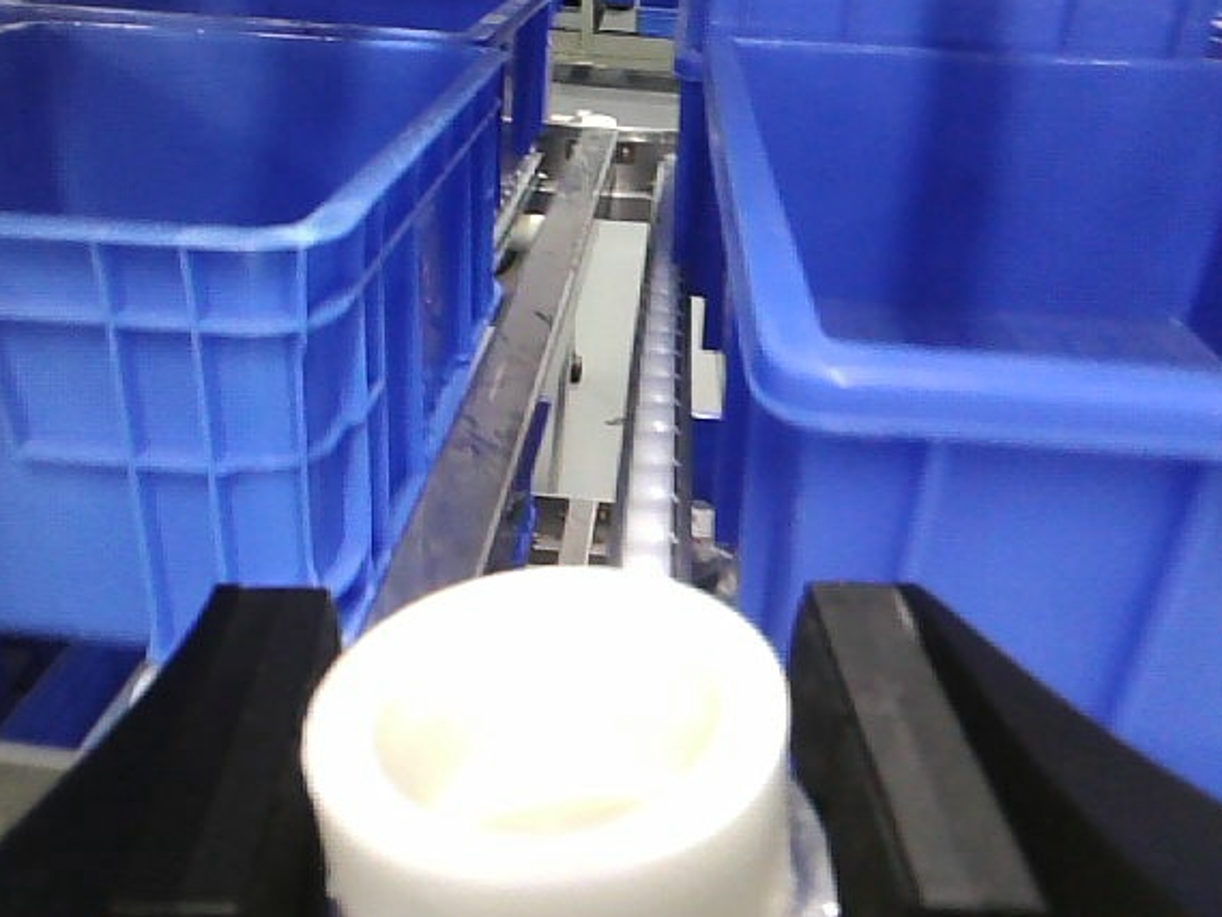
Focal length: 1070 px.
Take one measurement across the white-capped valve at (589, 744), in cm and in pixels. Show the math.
True size ≈ 3.9 cm
Edge pixels: (301, 744), (787, 744)
Apparent size = 787 - 301 = 486 px
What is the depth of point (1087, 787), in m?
0.073
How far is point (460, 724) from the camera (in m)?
0.097
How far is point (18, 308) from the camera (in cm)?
31.9
